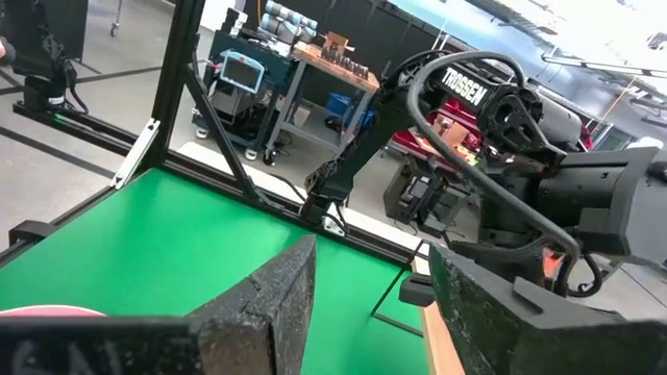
In this image, is point (497, 325) over 2 inches away from the camera? True or false?
True
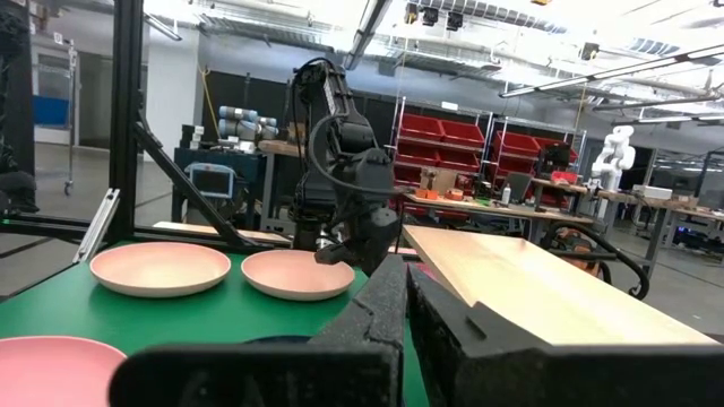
In this image, is point (146, 137) over 45 inches away from the camera? True or false?
False
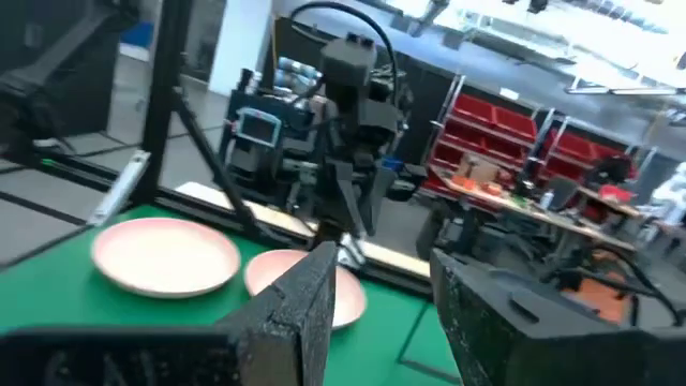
In this image, is point (612, 192) over 70 inches away from the camera? True or false?
True
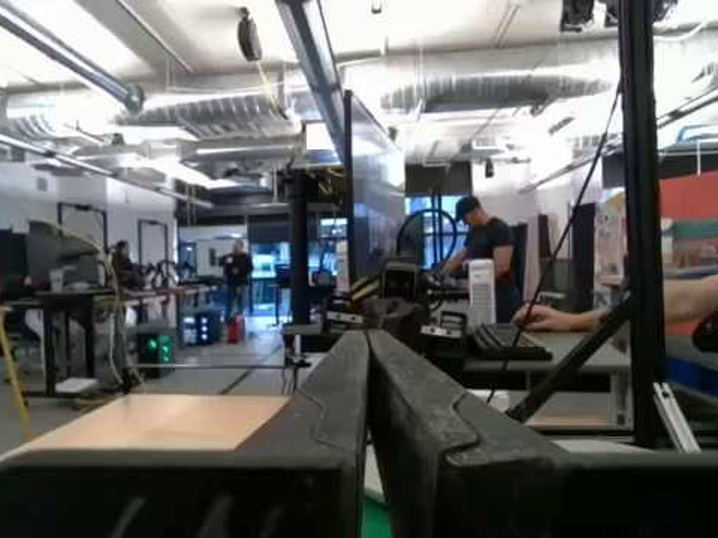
In this image, is point (555, 79) over 100 inches away from the camera? True or false?
True
